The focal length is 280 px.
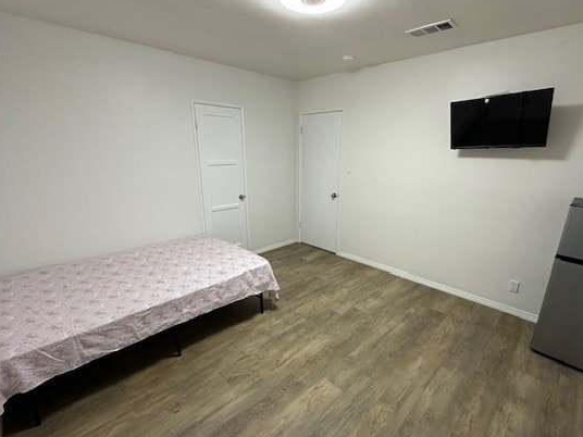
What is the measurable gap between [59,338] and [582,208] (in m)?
3.43

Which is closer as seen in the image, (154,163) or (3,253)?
(3,253)

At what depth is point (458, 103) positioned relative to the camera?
260 centimetres

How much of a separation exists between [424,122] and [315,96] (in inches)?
65.9

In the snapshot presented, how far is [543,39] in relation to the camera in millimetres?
2219

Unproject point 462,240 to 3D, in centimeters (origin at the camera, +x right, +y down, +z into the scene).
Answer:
(183, 24, 292)

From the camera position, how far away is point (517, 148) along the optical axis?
8.01 feet

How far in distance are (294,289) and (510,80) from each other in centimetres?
288

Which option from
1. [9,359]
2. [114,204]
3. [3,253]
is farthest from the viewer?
[114,204]

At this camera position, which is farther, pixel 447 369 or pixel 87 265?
pixel 87 265

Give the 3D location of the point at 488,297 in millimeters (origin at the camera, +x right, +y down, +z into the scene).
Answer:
(2053, 823, 2797)

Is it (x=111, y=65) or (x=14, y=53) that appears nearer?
(x=14, y=53)

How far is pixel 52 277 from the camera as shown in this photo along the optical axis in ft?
8.07

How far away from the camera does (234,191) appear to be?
3910 mm

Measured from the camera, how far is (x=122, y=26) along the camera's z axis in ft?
8.16

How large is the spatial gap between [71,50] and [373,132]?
3048mm

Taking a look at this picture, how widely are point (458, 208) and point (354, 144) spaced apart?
5.03 feet

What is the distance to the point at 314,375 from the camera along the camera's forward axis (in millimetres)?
1999

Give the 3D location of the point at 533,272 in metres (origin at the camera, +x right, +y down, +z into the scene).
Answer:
(2.24, 0.50, 2.48)

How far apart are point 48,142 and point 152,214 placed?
3.42 feet

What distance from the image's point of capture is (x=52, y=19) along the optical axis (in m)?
2.37

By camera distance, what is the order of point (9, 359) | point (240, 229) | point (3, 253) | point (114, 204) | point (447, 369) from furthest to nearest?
point (240, 229) > point (114, 204) > point (3, 253) > point (447, 369) > point (9, 359)

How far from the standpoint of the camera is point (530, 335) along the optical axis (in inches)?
91.4
